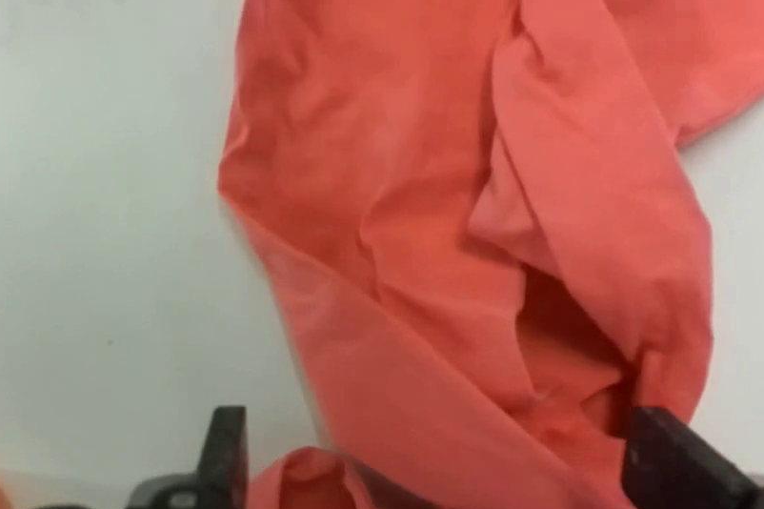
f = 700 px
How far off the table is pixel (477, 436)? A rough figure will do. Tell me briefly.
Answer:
Its height is 50mm.
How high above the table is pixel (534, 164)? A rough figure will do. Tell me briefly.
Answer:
Its height is 36mm.
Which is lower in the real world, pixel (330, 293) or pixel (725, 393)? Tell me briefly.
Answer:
It's pixel (725, 393).
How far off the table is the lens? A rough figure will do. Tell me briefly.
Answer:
The camera is at 254mm.
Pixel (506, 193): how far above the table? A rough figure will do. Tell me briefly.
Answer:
Its height is 33mm.
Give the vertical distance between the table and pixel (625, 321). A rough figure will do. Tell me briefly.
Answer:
Its height is 37mm.
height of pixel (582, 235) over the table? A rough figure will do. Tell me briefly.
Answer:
Its height is 44mm.
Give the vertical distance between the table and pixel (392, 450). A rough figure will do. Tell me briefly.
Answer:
It's 36mm up.
